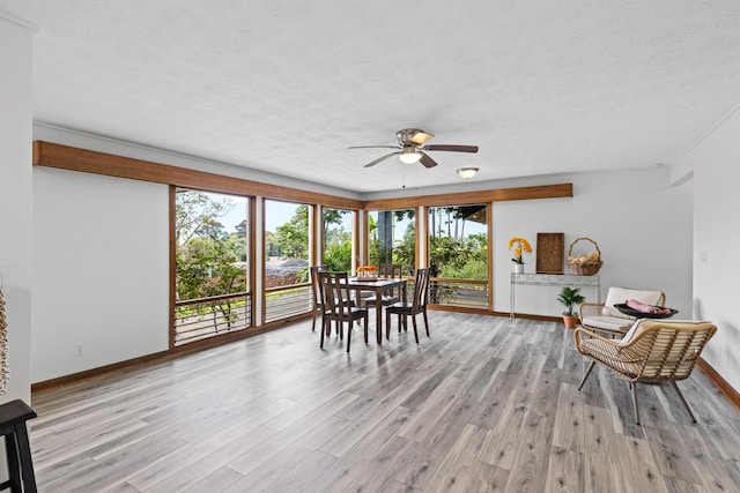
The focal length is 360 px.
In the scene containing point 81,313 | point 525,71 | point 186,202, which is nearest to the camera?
point 525,71

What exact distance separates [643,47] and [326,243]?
5.57 meters

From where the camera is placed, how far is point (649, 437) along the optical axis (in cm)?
246

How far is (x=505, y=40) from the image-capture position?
199 centimetres

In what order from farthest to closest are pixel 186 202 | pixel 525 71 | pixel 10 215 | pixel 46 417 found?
pixel 186 202, pixel 46 417, pixel 525 71, pixel 10 215

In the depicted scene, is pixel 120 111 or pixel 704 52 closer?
pixel 704 52

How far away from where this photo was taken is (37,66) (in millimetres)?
2283

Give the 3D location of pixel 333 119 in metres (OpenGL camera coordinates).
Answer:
(-0.32, 1.13, -3.24)

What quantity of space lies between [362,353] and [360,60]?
10.7 feet

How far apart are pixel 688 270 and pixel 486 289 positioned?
2.85 m

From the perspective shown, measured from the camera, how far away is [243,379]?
141 inches

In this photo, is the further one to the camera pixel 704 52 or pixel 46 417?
pixel 46 417

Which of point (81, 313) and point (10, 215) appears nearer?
point (10, 215)

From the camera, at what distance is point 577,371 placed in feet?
12.3

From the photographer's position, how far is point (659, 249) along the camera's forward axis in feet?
17.4

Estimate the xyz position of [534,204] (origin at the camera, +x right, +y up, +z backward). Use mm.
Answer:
(2787, 704, -6156)

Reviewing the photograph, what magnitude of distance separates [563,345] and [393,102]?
149 inches

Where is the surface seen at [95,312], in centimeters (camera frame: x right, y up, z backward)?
(-280, -67, -371)

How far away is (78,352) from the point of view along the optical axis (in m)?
3.59

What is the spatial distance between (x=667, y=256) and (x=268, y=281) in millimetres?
5946

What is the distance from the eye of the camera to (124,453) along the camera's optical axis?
2307 millimetres

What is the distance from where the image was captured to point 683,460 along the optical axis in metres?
2.21

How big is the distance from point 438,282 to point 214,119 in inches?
200
